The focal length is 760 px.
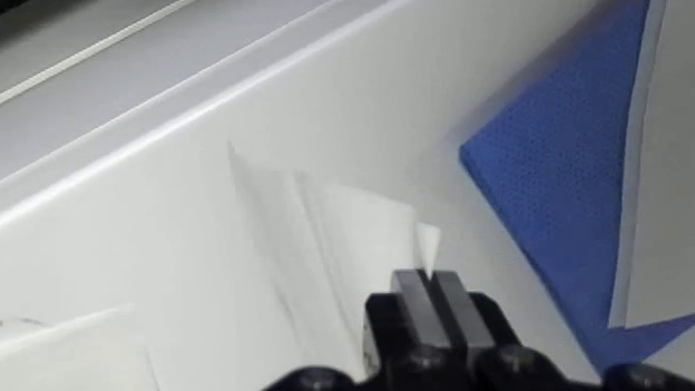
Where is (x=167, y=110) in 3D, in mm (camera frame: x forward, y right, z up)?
(318, -76, 36)

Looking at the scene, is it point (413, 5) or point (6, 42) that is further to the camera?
point (6, 42)

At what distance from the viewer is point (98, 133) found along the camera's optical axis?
0.331m

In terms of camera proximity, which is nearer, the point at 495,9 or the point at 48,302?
the point at 48,302

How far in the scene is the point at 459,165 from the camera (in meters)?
0.356

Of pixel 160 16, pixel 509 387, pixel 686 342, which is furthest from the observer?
pixel 160 16

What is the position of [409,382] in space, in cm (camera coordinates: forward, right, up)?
(11.8, 0.9, -2.9)

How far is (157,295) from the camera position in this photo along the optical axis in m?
0.323

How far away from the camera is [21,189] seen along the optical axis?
304 mm

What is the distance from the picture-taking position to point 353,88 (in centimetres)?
32.4

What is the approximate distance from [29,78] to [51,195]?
24.9cm

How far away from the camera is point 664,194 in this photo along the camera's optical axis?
395mm

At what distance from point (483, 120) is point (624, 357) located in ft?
0.561

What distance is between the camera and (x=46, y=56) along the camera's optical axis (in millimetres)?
557

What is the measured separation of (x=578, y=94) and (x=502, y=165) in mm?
46

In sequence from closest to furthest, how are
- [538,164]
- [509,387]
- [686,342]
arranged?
1. [509,387]
2. [538,164]
3. [686,342]

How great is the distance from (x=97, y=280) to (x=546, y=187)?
0.209 metres

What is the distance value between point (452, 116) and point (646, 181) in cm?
11.1

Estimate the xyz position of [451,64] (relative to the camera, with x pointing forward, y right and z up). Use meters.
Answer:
(0.336, 0.044, 0.056)

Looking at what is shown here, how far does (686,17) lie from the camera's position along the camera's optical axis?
0.359 meters

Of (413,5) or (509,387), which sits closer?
(509,387)

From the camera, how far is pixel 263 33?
1.176 feet

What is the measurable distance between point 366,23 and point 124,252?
13.8 cm
